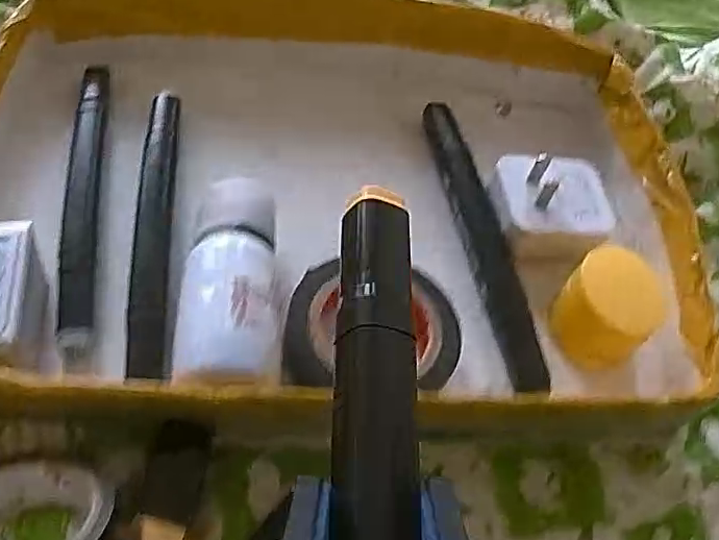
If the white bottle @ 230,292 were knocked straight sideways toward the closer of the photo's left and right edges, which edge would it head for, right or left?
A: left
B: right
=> A
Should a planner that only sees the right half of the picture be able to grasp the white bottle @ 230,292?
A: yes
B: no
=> B
